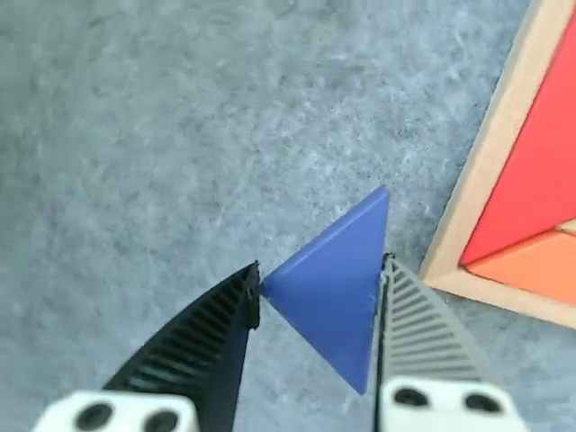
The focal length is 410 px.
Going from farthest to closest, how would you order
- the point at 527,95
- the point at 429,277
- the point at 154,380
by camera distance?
1. the point at 429,277
2. the point at 527,95
3. the point at 154,380

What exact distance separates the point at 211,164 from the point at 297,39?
0.06m

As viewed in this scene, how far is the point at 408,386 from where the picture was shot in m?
0.08

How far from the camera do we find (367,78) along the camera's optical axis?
0.15 m

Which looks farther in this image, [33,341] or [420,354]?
[33,341]

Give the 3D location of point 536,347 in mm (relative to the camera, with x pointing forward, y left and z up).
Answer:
(176, -108, -57)

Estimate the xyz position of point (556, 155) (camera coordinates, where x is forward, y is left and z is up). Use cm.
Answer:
(14.0, -9.2, 2.1)

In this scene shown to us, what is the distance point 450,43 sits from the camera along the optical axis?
0.14 metres

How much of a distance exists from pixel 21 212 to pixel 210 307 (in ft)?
0.41

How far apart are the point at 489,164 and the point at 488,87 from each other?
0.03 meters

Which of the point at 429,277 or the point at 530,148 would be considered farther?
the point at 429,277

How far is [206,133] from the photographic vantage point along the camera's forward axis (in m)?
0.16

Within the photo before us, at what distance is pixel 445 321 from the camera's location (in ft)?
0.32

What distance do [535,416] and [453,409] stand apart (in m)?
0.16

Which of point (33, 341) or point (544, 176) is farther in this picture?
point (33, 341)

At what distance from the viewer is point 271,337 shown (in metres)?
0.19

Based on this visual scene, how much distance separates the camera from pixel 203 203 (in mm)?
169

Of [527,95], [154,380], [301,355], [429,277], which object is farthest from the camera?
[301,355]

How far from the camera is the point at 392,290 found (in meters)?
0.11

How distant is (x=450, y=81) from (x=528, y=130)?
0.03m

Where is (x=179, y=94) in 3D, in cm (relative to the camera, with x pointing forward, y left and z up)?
(15.4, 4.1, 4.6)

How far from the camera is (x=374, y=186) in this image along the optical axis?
159mm

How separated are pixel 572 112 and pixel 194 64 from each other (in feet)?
0.43
